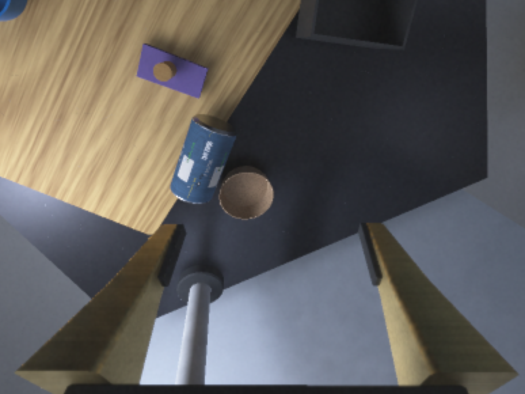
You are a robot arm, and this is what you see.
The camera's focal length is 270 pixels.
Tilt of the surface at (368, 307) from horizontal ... 90°
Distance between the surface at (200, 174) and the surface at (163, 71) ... 14.0 cm
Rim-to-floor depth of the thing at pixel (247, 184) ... 3.3 cm
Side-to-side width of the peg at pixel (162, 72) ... 2.2 cm
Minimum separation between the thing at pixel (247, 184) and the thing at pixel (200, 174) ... 0.8 cm
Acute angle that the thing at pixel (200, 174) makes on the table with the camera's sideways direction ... 67°
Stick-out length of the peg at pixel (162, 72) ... 3.9 cm
